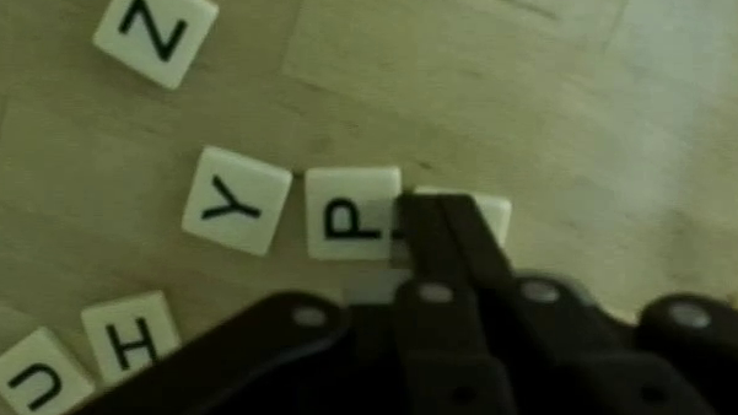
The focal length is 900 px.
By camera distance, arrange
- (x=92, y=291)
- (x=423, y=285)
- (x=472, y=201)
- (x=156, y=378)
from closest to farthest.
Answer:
(x=156, y=378) → (x=423, y=285) → (x=472, y=201) → (x=92, y=291)

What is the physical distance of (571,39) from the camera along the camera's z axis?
172 millimetres

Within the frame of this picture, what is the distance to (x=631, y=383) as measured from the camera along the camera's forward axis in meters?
0.104

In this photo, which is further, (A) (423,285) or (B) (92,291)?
(B) (92,291)

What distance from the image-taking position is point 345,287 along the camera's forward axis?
0.619ft

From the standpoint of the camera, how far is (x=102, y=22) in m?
0.167

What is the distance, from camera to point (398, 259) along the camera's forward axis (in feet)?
0.522

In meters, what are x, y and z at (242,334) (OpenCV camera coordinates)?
(-0.016, 0.016, 0.116)

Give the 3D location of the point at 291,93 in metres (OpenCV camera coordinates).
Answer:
(-0.015, -0.022, 0.176)

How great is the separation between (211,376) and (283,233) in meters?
0.081

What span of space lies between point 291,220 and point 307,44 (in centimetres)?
3.6

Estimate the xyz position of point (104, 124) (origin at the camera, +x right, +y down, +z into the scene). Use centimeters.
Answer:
(-5.4, -1.7, 17.9)

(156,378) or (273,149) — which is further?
(273,149)

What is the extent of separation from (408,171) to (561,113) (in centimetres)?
3.1

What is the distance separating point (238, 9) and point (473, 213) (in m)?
0.059

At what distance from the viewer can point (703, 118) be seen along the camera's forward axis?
17.6 centimetres

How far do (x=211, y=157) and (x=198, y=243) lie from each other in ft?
0.069

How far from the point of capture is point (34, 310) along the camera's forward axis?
19.3cm

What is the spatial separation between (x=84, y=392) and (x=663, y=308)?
125 millimetres

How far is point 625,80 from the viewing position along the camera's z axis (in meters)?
0.174

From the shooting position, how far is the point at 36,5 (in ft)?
0.561

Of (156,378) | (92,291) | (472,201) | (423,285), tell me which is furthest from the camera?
(92,291)

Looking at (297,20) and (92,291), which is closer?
(297,20)
